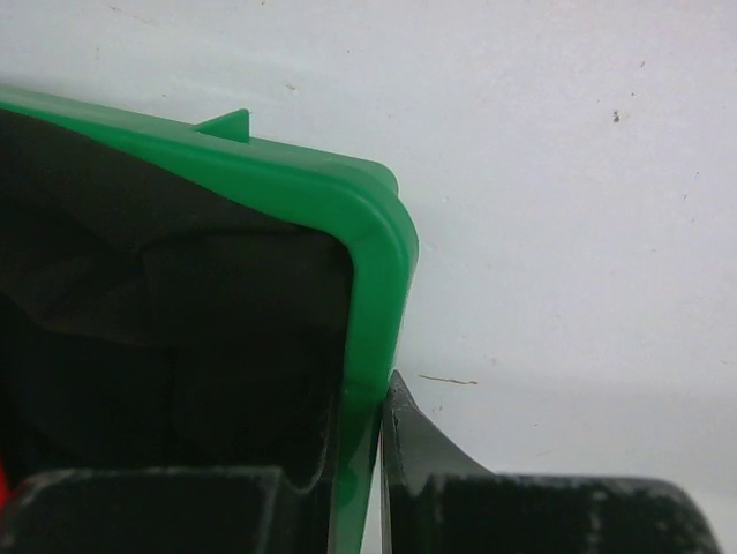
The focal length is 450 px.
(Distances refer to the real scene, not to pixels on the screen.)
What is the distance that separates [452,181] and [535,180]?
0.096 feet

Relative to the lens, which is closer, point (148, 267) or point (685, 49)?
point (148, 267)

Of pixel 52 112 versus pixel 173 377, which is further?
pixel 173 377

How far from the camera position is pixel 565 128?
15.0 centimetres

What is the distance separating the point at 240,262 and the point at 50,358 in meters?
0.084

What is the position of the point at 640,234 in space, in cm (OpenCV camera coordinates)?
(9.8, -1.5, 16.1)

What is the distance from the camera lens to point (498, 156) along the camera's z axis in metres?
0.158

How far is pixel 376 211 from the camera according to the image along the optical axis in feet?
0.299

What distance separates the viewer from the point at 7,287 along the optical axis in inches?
4.75

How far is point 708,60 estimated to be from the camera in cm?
13.3

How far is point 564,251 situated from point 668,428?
102 millimetres

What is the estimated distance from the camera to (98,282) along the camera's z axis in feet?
0.376

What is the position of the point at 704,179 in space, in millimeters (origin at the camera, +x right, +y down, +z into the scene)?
(112, -33, 148)

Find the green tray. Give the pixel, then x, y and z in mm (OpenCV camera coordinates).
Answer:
(374,231), at (1, -9, 93)

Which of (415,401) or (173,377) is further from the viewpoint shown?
(173,377)

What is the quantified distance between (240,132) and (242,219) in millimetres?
67

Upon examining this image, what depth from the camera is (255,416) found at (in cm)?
12.7

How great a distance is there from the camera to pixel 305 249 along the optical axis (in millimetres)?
100
